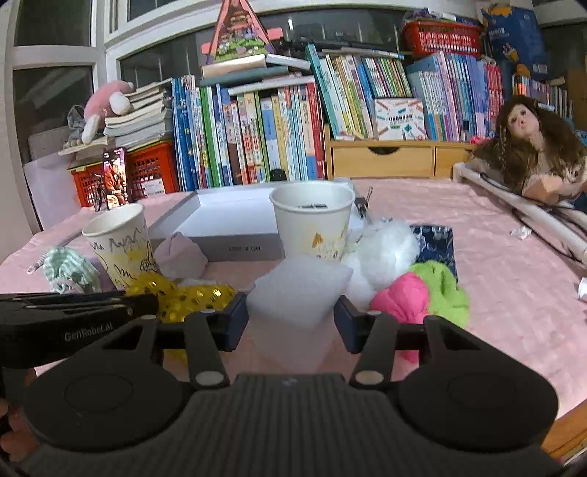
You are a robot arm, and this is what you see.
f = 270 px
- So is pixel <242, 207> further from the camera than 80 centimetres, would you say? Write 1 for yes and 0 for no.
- 0
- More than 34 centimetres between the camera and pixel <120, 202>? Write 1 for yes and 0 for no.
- 1
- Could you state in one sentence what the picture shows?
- The picture shows a cluttered surface with books, white cups and colourful plush-like objects, viewed from behind black gripper-like equipment.
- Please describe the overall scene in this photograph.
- The scene shows a room in which a pink patterned surface holds cups, soft-looking colourful objects and a row of books. More books and red baskets stand behind it, near large windows. Black gripper-like equipment occupies the foreground.
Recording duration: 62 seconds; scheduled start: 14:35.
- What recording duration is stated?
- 62 seconds.
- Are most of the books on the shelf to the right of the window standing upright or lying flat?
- Standing upright.
